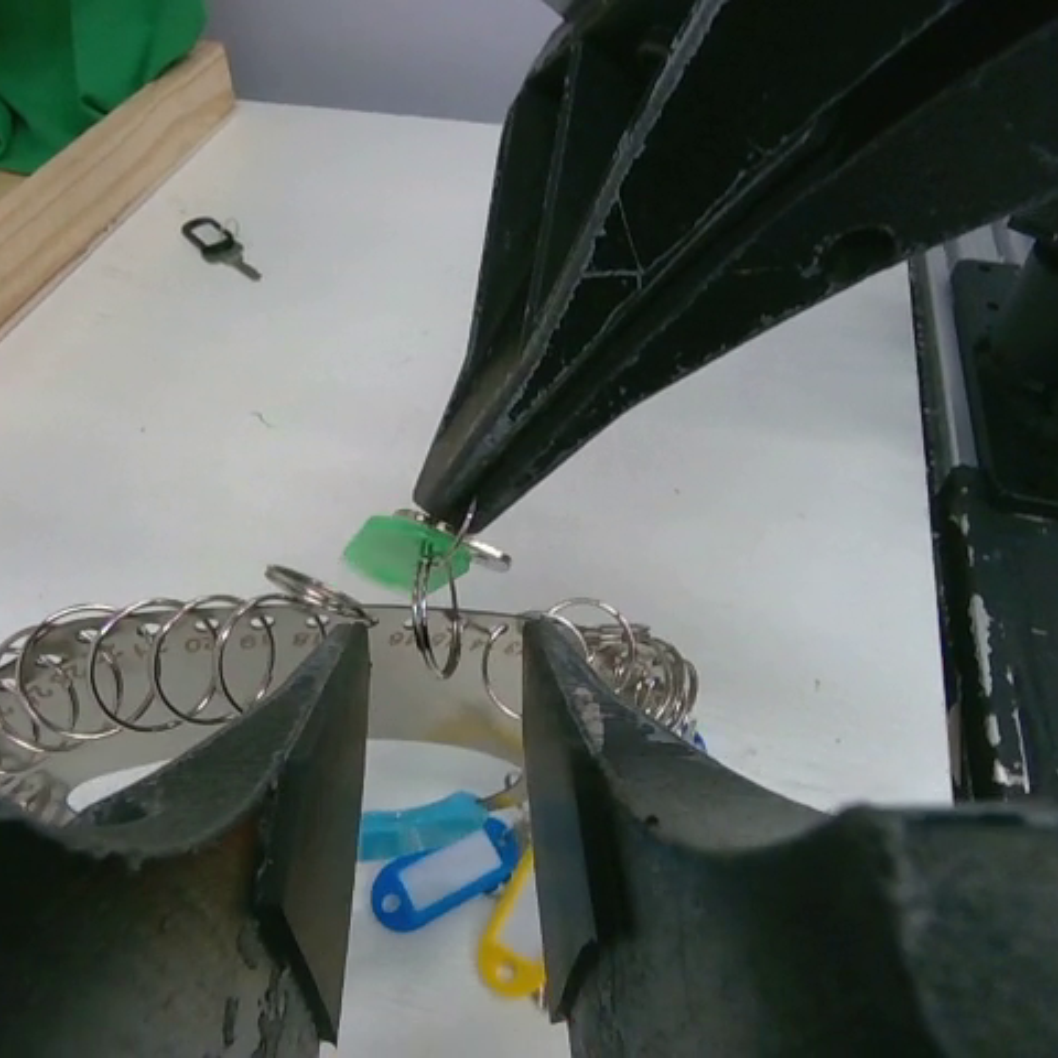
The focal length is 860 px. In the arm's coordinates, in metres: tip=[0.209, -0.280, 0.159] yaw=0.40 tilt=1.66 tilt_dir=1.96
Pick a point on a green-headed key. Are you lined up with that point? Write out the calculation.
Green-headed key: at (389, 545)
Going straight down, the gripper lands at: (479, 936)
Gap right in the picture ≈ -0.009 m
Gap up in the picture ≈ 0.017 m
Picture right, in the arm's axes = (cos(yaw), sin(yaw)) = (cos(0.40), sin(0.40)) = (0.921, 0.389)
Picture up, in the arm's axes = (-sin(yaw), cos(yaw)) = (-0.389, 0.921)
Move = gap right · picture right + gap up · picture up = -0.009 · (0.921, 0.389) + 0.017 · (-0.389, 0.921) = (-0.015, 0.012) m
Target = tip + move = (0.209, -0.280) + (-0.015, 0.012) = (0.194, -0.268) m
Distance to move = √((-0.015)² + 0.012²) = 0.019 m
Lined up (within 0.02 m)? 0.019 < 0.02, so yes
